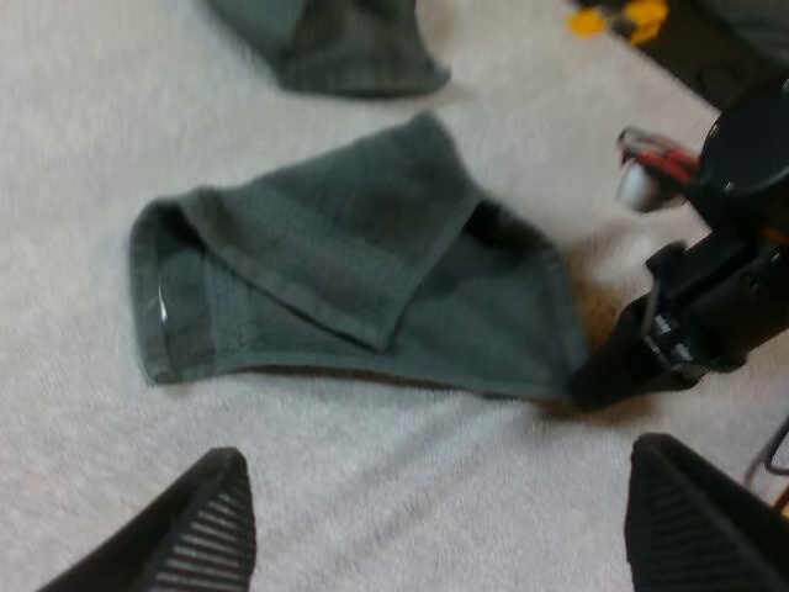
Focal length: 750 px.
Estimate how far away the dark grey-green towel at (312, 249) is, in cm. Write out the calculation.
True span ≈ 27.7 cm
Endpoints: (131, 242), (559, 260)
Span in the image = √((559 - 131)² + (260 - 242)²) = 428 px
Depth = focal length · true span / span in the image = 750 · 27.7 / 428 = 48.5 cm
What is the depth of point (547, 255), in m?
0.516
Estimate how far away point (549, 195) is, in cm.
55.9
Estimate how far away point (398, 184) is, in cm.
48.7
